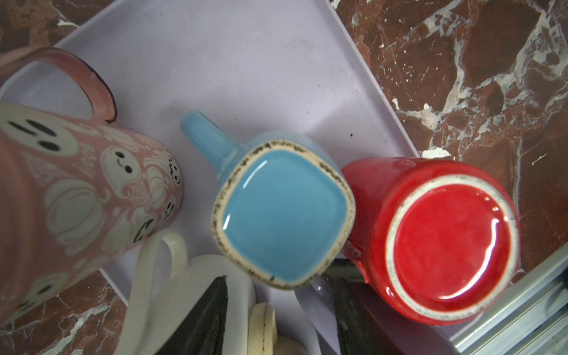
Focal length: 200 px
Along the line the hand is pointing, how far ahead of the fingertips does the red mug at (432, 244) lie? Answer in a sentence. It's 1.4 centimeters.
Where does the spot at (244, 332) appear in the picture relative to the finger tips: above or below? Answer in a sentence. In the picture, the spot at (244, 332) is below the finger tips.
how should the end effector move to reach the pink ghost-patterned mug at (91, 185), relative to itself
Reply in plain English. To get to the pink ghost-patterned mug at (91, 185): 8.2 centimeters left, 4.6 centimeters up and 1.5 centimeters forward.
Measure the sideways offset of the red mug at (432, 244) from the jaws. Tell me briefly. Approximately 7.8 centimeters right.
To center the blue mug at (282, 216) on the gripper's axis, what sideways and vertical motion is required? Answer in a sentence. I'd say 0.1 centimeters right and 4.0 centimeters up.
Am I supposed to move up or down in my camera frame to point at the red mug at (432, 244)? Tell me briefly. Up.
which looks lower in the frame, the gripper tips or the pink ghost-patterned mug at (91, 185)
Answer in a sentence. In the frame, the gripper tips appear lower than the pink ghost-patterned mug at (91, 185).
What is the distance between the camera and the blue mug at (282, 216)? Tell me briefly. Around 7.7 centimeters.
